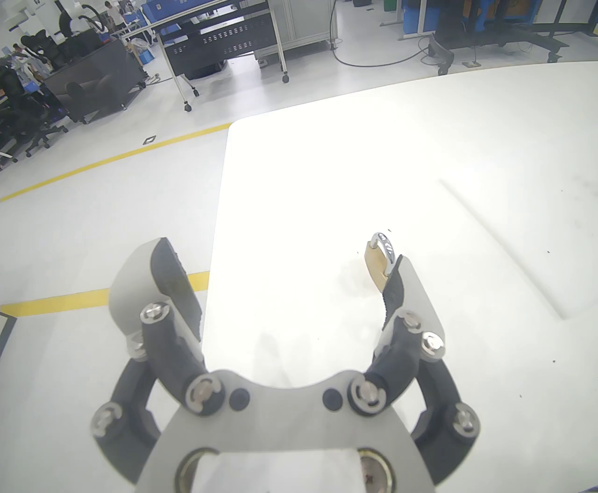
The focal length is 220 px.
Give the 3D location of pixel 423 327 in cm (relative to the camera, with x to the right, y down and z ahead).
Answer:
(5.3, 3.2, 8.7)

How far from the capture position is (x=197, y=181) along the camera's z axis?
1.572 metres

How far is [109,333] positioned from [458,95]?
1.513 metres

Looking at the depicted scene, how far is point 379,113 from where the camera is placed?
381mm

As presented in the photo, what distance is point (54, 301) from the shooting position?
1219 millimetres

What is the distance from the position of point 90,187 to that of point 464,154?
2.536 m

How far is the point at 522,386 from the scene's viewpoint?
16.2 centimetres

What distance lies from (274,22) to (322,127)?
2390 mm

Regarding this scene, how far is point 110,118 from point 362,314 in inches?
152.25

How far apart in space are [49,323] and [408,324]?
1782mm

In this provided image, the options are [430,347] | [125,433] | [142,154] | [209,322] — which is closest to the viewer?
[125,433]

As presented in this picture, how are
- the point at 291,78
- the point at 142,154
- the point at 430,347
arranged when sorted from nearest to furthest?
the point at 430,347
the point at 142,154
the point at 291,78

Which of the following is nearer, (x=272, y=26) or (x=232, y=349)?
(x=232, y=349)

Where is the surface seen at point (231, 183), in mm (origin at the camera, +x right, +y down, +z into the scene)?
(-93, -100, 353)

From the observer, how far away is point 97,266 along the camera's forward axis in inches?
51.30

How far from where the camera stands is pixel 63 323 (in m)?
1.118

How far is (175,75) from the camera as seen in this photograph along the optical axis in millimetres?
2142

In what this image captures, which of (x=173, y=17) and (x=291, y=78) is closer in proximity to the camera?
(x=173, y=17)

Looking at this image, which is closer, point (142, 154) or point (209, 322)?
point (209, 322)

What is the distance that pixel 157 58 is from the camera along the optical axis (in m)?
4.056

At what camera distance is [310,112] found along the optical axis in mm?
419

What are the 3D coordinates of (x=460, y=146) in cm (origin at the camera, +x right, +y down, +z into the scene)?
(24.2, -14.1, 30.5)

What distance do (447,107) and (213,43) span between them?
259.1 centimetres
